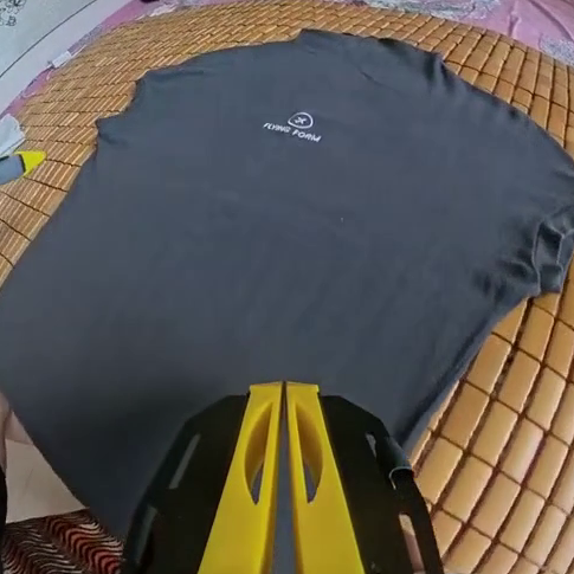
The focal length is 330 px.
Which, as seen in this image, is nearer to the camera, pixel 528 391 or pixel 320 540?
pixel 320 540

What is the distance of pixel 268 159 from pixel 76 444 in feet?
1.01

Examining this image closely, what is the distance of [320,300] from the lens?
22.9cm

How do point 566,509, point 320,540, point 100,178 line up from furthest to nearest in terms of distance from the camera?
point 100,178 → point 566,509 → point 320,540

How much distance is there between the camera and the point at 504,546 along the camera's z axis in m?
0.13

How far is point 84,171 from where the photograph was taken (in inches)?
15.40

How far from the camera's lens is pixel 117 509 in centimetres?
18.5

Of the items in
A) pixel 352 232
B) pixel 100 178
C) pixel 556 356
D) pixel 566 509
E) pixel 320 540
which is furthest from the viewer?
pixel 100 178

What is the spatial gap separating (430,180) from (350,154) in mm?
76

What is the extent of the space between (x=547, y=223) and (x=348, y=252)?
0.546ft

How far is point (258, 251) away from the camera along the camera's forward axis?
0.854ft

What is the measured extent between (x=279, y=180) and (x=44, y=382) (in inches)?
11.20

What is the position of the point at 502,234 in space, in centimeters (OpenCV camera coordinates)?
(16.6, -5.0, 23.4)

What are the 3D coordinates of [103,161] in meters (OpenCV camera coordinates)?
(-0.229, -0.174, 0.388)

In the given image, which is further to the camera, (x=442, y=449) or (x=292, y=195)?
(x=292, y=195)

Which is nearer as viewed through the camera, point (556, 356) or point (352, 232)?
point (556, 356)

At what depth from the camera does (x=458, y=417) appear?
179mm

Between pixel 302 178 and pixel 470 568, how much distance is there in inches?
12.73

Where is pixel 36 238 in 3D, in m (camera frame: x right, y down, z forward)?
(-0.312, -0.082, 0.356)

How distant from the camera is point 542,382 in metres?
0.18

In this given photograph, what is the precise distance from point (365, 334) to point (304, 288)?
0.05 m

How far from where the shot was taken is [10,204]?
1.426 feet

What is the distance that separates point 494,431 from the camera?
0.17 m
